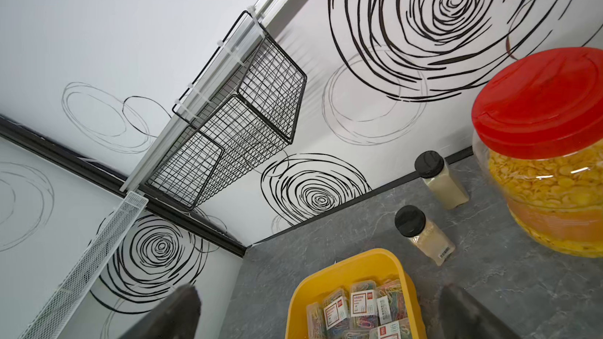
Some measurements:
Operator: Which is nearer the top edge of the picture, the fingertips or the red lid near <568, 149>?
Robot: the red lid near <568, 149>
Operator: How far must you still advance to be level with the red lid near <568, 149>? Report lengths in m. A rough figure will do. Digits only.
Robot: 0.12
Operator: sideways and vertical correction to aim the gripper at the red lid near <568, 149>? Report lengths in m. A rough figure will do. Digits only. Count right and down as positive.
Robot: (+0.20, +0.00)
